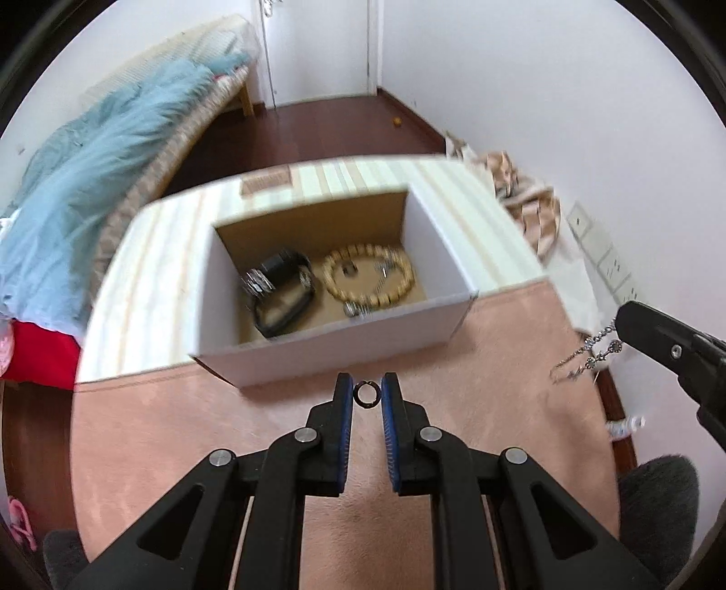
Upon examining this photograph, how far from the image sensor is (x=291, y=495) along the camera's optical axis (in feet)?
0.18

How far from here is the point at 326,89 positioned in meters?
1.75

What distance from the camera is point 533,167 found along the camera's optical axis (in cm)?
71.1

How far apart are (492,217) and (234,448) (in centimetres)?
36.6

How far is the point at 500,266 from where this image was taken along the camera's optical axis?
269 millimetres

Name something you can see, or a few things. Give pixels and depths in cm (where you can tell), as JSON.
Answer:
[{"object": "wooden bead bracelet", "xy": [369, 280]}, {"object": "white box", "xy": [336, 338], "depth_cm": 16.2}]

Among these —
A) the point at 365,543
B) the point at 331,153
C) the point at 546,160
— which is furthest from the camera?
the point at 331,153

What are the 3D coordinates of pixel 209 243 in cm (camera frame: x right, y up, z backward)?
(-12.0, 4.9, -18.8)

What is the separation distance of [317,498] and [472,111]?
131.7 centimetres

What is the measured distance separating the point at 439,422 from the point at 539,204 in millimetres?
703

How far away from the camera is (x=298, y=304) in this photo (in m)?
0.22

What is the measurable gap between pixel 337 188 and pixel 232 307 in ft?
0.69

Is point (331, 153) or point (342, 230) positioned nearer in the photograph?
point (342, 230)

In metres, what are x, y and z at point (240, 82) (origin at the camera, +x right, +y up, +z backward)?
(-0.737, 1.333, -1.122)

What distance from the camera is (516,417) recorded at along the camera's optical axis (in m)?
0.19

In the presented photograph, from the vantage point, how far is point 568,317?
0.24 m

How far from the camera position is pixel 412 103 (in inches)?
55.57

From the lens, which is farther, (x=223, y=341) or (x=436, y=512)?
(x=223, y=341)
